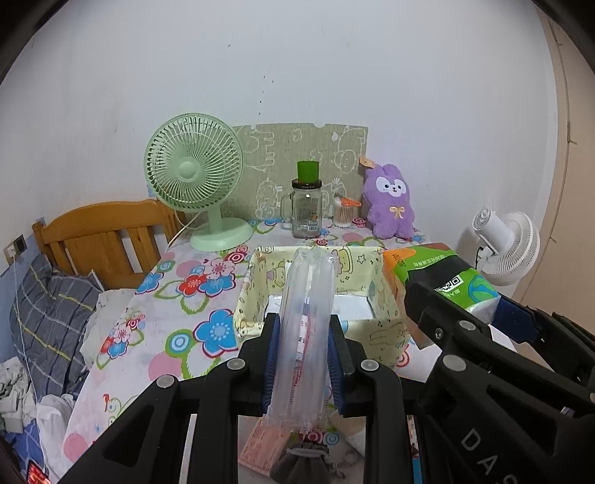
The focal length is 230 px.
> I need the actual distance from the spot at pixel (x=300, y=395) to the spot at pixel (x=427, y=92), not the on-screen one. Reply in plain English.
Between the spot at pixel (x=300, y=395) and the spot at pixel (x=427, y=92), the distance is 0.808 metres.
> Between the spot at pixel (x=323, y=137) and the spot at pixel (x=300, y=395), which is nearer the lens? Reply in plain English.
Out of the spot at pixel (x=300, y=395) and the spot at pixel (x=323, y=137), closest to the camera is the spot at pixel (x=300, y=395).
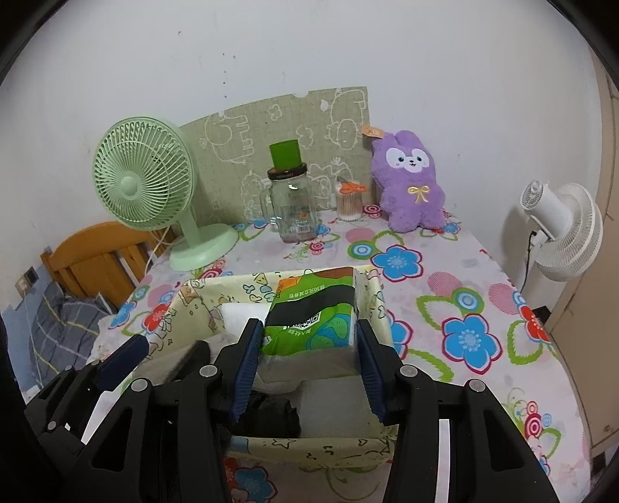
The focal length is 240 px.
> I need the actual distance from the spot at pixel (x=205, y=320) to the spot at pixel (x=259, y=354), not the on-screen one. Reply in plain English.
Between the spot at pixel (x=205, y=320) and the spot at pixel (x=259, y=354), the distance is 0.169 metres.
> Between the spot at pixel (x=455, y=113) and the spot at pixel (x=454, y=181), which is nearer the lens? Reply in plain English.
Out of the spot at pixel (x=454, y=181) and the spot at pixel (x=455, y=113), closest to the camera is the spot at pixel (x=455, y=113).
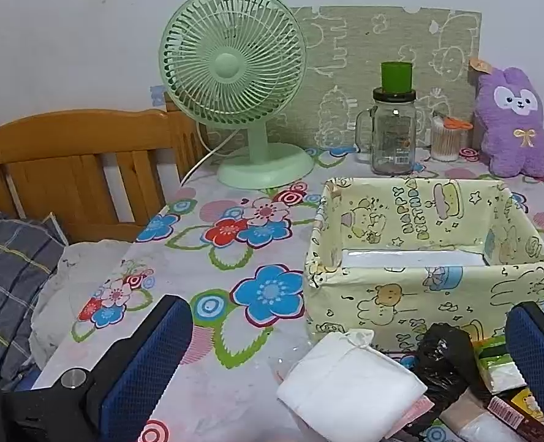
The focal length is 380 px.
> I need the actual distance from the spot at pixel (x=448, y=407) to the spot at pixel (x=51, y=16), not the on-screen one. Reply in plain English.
Between the spot at pixel (x=448, y=407) and the spot at pixel (x=51, y=16), the distance is 1.045 metres.
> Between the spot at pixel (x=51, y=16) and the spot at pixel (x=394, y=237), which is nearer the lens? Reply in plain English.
Out of the spot at pixel (x=394, y=237) and the spot at pixel (x=51, y=16), closest to the camera is the spot at pixel (x=394, y=237).
